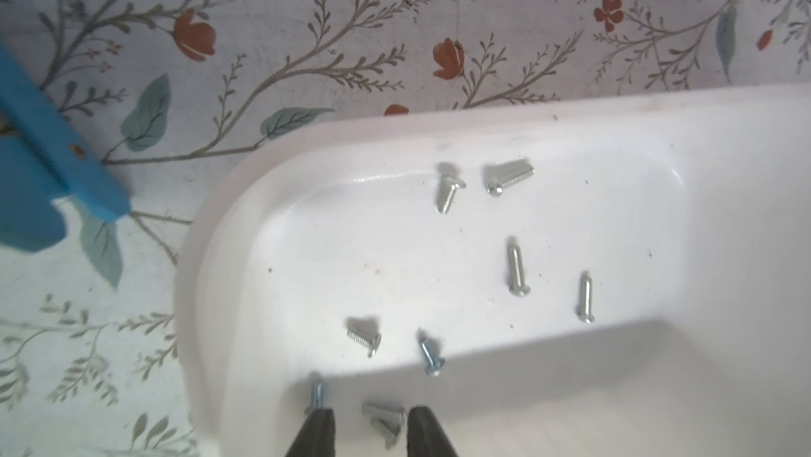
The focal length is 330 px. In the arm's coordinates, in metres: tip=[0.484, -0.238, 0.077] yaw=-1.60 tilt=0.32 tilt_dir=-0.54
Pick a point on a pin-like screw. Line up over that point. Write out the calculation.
Pin-like screw: at (518, 281)
Where the gripper would land: (357, 330)
Offset right in the image ≈ 0.077 m
Offset up in the image ≈ 0.019 m
Image right, in the arm's axes = (cos(yaw), sin(yaw)) = (cos(-1.60), sin(-1.60)) = (-0.029, -1.000)
Image up, in the arm's axes = (-sin(yaw), cos(yaw)) = (1.000, -0.029)
Move = offset right × image right + offset up × image up = 0.077 × (-0.029, -1.000) + 0.019 × (1.000, -0.029) = (0.017, -0.078) m
New position = tip + move = (0.484, -0.238) + (0.017, -0.078) = (0.501, -0.316) m
Length of the move = √(0.017² + (-0.078)²) = 0.080 m
Lined up to begin with (within 0.02 m)? 0.080 ≥ 0.02, so no
